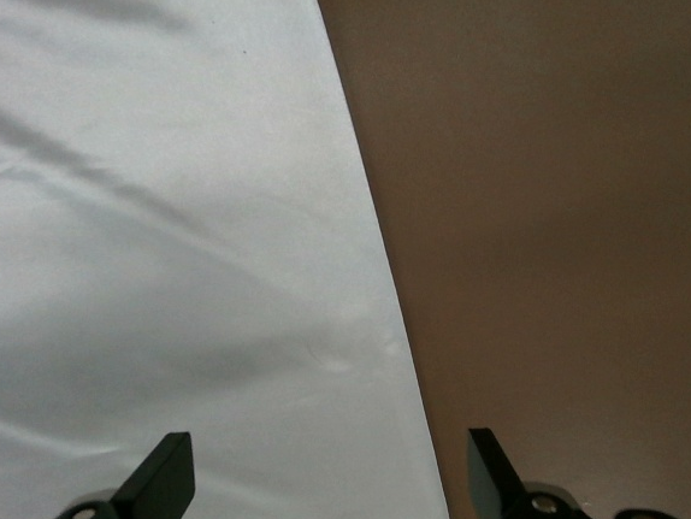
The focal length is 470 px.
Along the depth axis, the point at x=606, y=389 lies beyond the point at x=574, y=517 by 25.0 centimetres.
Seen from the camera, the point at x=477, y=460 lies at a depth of 13.1 centimetres.
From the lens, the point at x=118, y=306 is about 30.6 centimetres away.
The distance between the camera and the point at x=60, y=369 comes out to 31.3 centimetres.
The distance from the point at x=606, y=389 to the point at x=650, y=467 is 8.3 centimetres.
